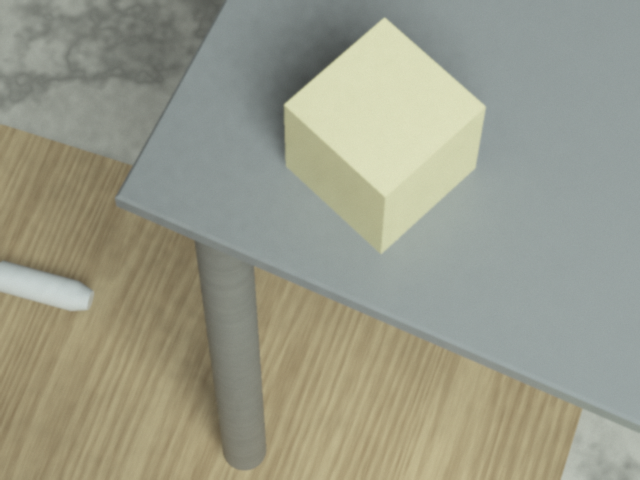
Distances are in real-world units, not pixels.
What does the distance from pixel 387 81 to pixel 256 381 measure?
8.48 inches

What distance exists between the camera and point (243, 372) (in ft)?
2.418

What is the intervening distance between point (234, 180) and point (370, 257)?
4.7 cm

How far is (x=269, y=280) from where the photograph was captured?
2.887 ft

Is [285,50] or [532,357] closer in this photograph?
[532,357]

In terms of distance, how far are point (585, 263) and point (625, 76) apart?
0.063 metres

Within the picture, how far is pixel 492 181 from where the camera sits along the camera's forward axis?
60.0 centimetres

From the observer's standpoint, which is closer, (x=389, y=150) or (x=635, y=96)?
(x=389, y=150)

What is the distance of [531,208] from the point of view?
0.597 metres

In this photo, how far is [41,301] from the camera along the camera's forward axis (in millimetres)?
868

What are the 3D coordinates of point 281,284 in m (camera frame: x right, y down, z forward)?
(-0.017, 0.019, 0.879)

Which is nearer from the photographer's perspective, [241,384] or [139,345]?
[241,384]

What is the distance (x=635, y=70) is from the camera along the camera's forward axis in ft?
2.017

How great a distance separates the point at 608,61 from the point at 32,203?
13.89 inches

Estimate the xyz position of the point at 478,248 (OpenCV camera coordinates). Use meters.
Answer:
(0.046, 0.002, 0.591)

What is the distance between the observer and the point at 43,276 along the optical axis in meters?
0.867

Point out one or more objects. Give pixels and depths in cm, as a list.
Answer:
- block (382, 134): 56.2 cm

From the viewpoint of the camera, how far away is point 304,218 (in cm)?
59.5
